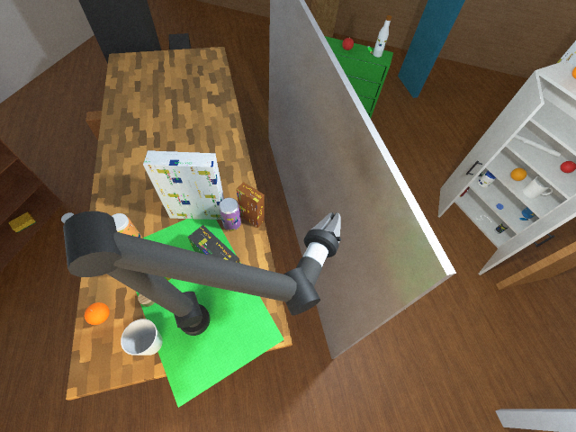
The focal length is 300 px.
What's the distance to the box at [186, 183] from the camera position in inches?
Roughly 36.9 in.
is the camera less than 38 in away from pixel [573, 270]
No.
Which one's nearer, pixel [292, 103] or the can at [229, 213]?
The can at [229, 213].
